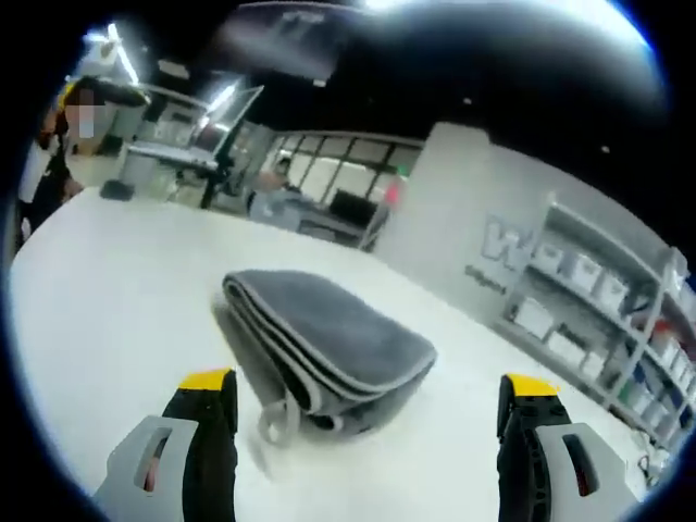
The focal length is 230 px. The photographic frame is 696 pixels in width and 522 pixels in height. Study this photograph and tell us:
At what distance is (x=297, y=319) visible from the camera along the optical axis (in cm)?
17.2

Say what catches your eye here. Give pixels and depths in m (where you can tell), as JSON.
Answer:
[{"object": "folded towel", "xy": [326, 337], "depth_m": 0.167}, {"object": "white table", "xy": [98, 283]}]

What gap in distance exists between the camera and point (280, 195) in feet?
7.438

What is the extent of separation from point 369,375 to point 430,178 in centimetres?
291.7

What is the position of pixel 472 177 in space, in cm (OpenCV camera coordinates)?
(131.1, -111.1, 239.3)

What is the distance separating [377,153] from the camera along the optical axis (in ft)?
12.752

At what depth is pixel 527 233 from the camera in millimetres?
2023

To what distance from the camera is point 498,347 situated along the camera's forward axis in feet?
2.060

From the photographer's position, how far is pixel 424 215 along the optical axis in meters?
2.707

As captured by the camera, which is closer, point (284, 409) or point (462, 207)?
point (284, 409)

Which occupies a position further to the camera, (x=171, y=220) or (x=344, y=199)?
(x=344, y=199)

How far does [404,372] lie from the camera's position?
0.533 feet

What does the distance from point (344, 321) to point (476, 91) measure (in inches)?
107.03

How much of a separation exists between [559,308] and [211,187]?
2.876 m

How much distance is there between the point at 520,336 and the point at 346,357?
202.5 centimetres

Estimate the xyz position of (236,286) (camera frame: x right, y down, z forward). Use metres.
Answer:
(-0.117, 0.015, 0.190)

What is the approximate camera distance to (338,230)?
2.601m

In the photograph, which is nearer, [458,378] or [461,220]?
[458,378]
